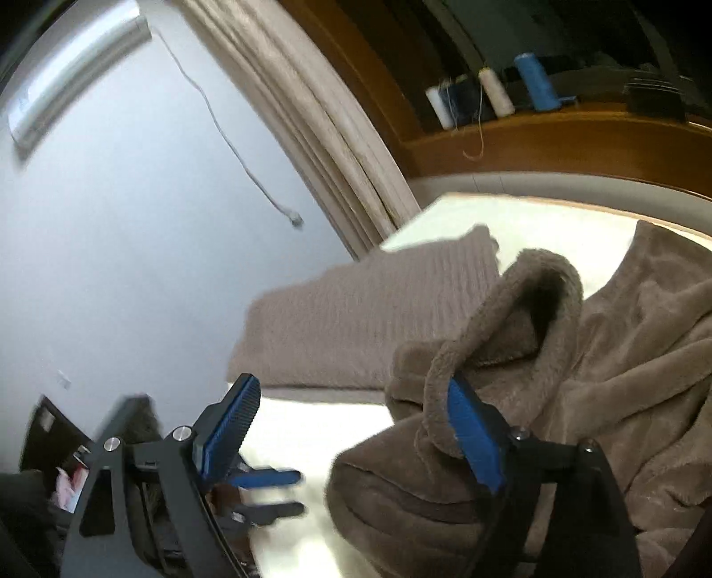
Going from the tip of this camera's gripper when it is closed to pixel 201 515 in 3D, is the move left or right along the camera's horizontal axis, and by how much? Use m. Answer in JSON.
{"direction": "left", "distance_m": 0.034}

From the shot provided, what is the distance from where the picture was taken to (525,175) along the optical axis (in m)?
0.44

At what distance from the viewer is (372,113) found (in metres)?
0.66

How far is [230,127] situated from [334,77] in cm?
49.6

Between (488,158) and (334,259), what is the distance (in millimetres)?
807

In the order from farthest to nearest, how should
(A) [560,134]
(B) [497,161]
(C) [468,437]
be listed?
(B) [497,161], (A) [560,134], (C) [468,437]

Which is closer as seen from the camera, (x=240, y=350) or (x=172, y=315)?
(x=240, y=350)

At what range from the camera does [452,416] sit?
0.10 metres

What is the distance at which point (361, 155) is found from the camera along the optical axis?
70.4 cm

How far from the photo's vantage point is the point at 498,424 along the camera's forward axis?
7.2cm

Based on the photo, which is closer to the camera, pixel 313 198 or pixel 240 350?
pixel 240 350

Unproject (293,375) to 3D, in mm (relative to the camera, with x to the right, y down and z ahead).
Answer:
(-81, 100, 364)

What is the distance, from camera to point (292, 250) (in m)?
1.11

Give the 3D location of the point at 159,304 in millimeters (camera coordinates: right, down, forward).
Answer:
(-786, 9, 930)

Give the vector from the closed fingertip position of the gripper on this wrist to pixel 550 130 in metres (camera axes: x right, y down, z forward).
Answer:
(0.353, -0.343, 0.191)

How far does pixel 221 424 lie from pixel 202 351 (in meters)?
1.17

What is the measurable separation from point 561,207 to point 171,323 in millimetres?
1311

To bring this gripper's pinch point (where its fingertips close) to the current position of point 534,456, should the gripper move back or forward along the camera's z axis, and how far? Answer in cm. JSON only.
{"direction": "back", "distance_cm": 7.3}

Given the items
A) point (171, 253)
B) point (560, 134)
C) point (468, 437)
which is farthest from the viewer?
point (171, 253)

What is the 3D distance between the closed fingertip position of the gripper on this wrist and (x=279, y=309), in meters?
0.37

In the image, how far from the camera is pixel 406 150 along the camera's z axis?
0.70 metres

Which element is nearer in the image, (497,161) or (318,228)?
(497,161)

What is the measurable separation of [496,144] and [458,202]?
189 millimetres

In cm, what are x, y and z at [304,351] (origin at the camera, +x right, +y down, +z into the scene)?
(-6.7, 6.9, 38.0)

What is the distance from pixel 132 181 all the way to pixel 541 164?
1298 millimetres

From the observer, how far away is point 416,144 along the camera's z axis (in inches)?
25.62

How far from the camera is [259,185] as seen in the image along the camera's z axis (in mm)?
968
